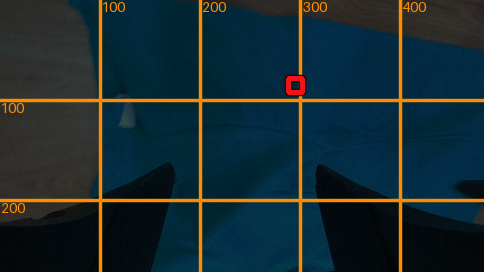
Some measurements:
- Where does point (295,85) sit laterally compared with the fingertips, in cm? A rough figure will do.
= right 5
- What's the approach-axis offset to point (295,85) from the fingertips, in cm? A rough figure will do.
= 11
